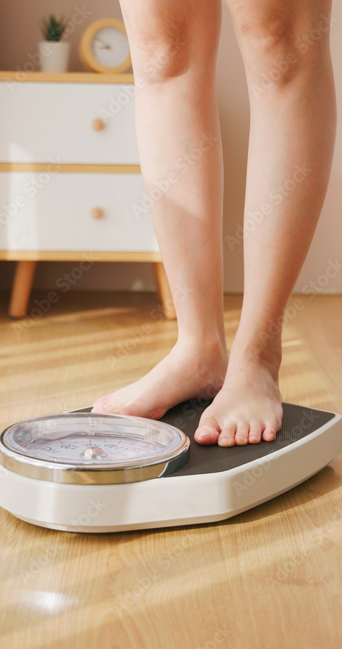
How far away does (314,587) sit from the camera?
64 centimetres

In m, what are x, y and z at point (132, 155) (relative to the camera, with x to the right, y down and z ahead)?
(-0.10, -0.44, 1.85)

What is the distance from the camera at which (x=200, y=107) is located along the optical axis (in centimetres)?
99

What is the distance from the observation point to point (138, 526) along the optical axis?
0.74m

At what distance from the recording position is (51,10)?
226cm

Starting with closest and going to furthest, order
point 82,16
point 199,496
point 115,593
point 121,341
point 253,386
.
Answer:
1. point 115,593
2. point 199,496
3. point 253,386
4. point 121,341
5. point 82,16

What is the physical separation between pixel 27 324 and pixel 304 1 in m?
1.23

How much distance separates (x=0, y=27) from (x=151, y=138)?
1.53 metres

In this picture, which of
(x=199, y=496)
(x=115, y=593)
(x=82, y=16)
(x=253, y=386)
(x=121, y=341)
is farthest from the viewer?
(x=82, y=16)

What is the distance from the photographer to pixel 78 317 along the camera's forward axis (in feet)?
6.45

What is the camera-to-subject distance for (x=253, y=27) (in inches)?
33.9

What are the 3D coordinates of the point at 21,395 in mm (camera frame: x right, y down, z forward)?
(-265, 125, 1238)

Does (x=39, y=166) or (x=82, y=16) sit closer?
(x=39, y=166)

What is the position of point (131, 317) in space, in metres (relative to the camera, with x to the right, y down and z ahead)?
(-0.11, -0.02, 1.99)

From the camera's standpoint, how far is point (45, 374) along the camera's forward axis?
54.6 inches

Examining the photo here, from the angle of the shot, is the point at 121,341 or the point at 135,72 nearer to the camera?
the point at 135,72

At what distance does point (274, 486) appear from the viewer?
2.65ft

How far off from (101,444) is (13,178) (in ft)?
4.00

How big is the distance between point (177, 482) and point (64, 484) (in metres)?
0.12

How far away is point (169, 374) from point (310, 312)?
116 cm

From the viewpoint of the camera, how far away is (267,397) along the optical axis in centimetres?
91

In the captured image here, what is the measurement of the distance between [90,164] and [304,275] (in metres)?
0.89

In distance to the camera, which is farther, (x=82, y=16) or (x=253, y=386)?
(x=82, y=16)
